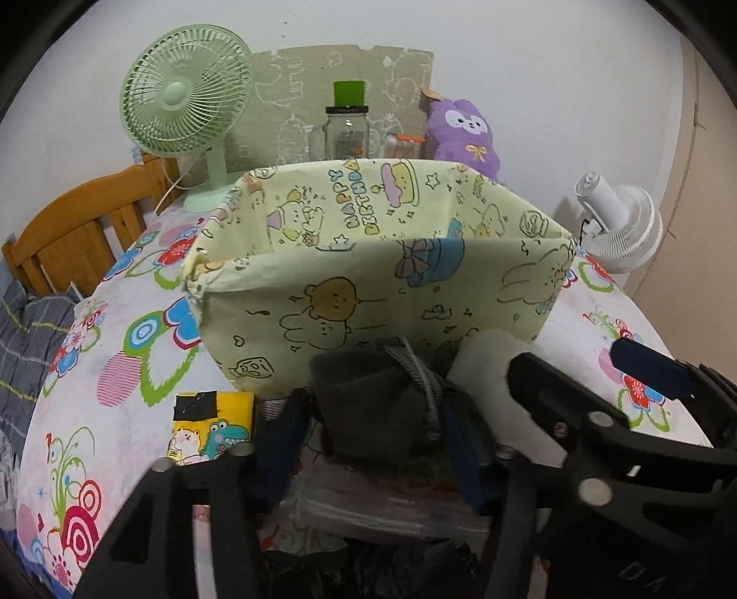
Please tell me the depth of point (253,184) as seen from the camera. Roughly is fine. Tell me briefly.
Estimated at 190mm.
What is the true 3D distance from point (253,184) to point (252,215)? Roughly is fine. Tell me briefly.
Somewhere around 29mm.
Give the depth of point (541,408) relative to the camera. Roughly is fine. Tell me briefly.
Approximately 74mm.
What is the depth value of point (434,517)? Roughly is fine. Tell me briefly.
About 95mm.
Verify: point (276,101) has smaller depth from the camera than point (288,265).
no
